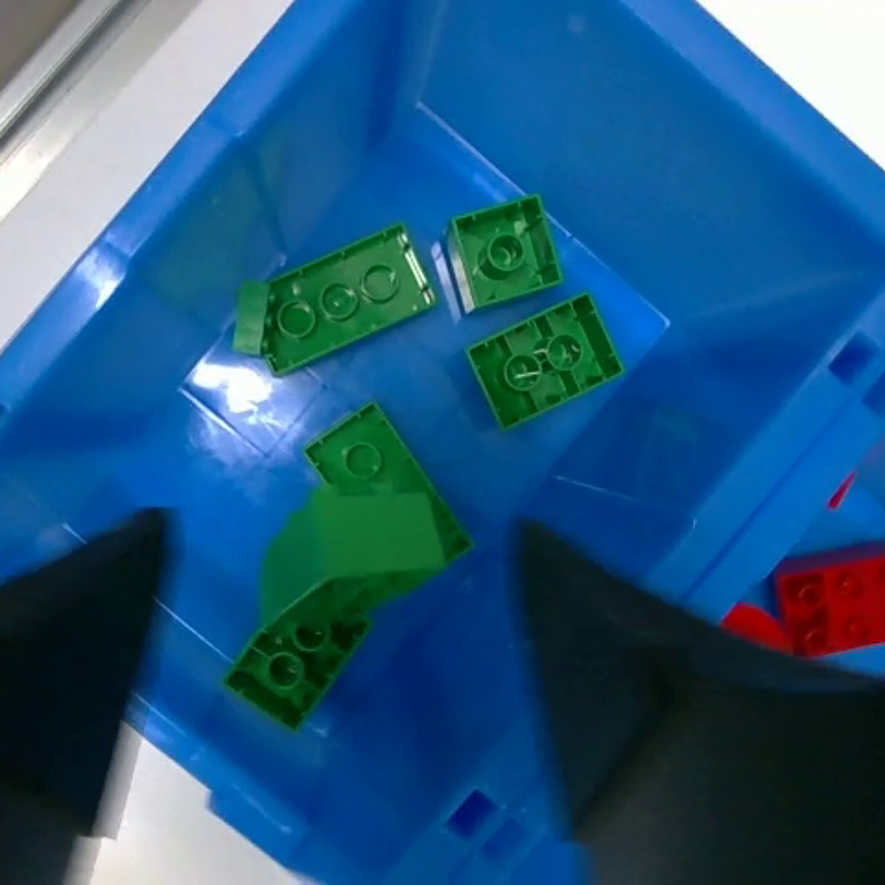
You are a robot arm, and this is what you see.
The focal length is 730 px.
If the fingers spread to 3 inches, is the glossy green brick at pixel (353, 294) too wide for them?
No.
From the camera's view, does the smooth blue plastic bin at pixel (769, 284) sit to the right or to the left of the glossy green brick at pixel (353, 294)?
Right.
